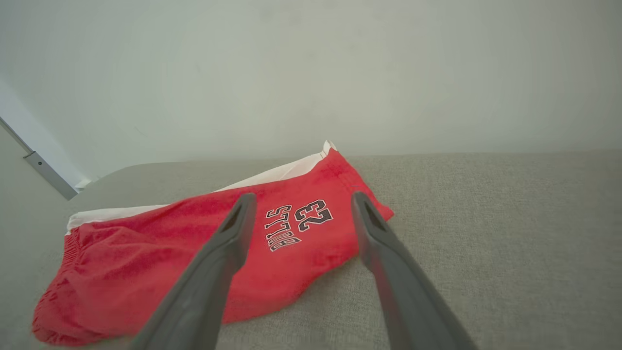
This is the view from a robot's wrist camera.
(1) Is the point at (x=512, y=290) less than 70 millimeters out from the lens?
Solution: No
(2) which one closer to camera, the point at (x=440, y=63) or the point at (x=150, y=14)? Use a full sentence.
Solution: When the point at (x=440, y=63) and the point at (x=150, y=14) are compared by distance to the camera, the closer is the point at (x=440, y=63).
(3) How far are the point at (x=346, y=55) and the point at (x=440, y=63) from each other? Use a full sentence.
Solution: The actual distance between the point at (x=346, y=55) and the point at (x=440, y=63) is close to 135 millimeters.
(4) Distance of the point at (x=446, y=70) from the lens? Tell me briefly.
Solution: The point at (x=446, y=70) is at a depth of 334 millimeters.
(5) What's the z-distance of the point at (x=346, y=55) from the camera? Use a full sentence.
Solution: The camera is separated from the point at (x=346, y=55) by 361 millimeters.
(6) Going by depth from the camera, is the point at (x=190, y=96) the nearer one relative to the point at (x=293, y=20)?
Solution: No
